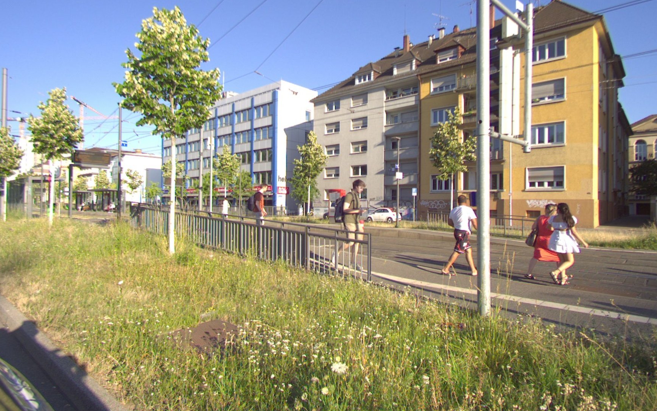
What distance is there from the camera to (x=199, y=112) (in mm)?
8748

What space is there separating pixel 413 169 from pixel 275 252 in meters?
35.7

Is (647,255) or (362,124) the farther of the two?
(362,124)

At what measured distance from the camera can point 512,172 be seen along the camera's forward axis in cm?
3143

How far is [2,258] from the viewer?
8.21 m

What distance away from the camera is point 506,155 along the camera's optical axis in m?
31.8

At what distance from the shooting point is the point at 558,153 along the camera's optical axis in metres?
29.3

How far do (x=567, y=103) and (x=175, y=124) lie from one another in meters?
30.3

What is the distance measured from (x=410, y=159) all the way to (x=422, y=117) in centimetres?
442

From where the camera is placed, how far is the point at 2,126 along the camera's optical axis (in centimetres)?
2355

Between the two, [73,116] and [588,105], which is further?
[588,105]

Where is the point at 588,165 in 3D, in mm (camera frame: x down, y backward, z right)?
(-2879, -28111, 19015)

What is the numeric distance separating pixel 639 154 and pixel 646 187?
15793mm

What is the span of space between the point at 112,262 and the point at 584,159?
103ft

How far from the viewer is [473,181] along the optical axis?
3606 cm

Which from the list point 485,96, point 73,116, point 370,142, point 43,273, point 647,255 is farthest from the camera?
point 370,142

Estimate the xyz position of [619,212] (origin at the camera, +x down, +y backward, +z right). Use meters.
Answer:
(0.69, -40.62, 30.61)

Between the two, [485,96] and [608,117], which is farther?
[608,117]

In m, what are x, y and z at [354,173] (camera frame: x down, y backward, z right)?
(-3.89, -47.56, 3.24)

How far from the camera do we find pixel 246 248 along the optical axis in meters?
8.32

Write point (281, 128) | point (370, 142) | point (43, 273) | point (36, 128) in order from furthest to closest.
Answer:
point (281, 128) > point (370, 142) > point (36, 128) > point (43, 273)

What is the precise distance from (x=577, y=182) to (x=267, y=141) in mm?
39421

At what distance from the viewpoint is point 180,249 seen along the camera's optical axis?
7.91 m
